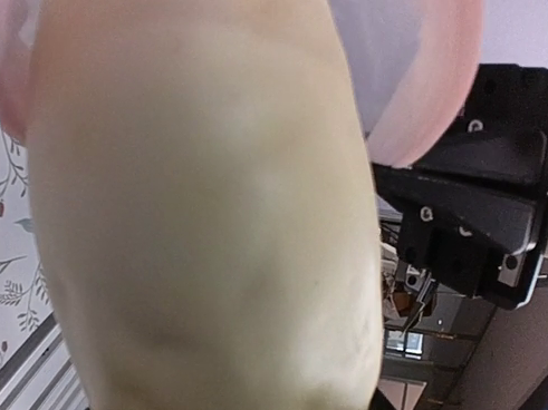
Question: Give me the range from the camera to the vegetable located at (209, 231).
Answer: 0.061 m

Question: How distant is the vegetable located at (209, 231) from the surface at (501, 374)?
Answer: 4.252 m

Question: Please report the distance between the lens and the surface at (118, 103).
Answer: 0.058 m

Question: Camera distance of the surface at (501, 374)?
Answer: 3.160 m

Question: Is the surface at (471, 329) more remote from the camera than the surface at (196, 292)?
Answer: yes

Question: distance camera the surface at (175, 20)
Answer: 0.056 m

Question: Compute the depth of the surface at (455, 322) in camera coordinates.
Answer: 4.416 m

